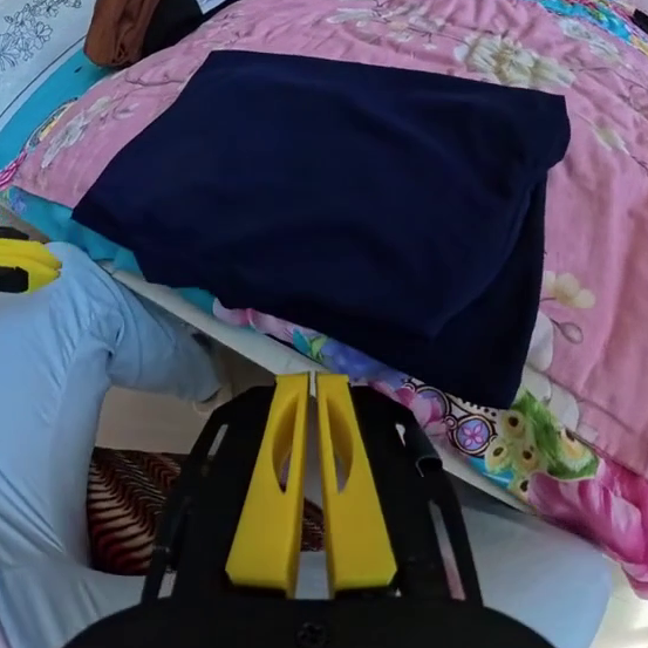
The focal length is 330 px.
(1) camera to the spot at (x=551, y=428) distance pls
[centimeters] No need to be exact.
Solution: 16 cm or so.
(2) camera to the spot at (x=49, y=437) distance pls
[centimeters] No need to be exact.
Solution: 21 cm or so.
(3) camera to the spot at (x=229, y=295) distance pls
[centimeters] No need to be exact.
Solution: 25 cm or so.
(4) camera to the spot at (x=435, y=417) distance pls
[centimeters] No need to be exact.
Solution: 21 cm or so.
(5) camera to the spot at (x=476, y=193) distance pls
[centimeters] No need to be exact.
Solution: 20 cm or so.
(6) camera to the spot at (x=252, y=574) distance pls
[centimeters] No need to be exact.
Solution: 5 cm or so.
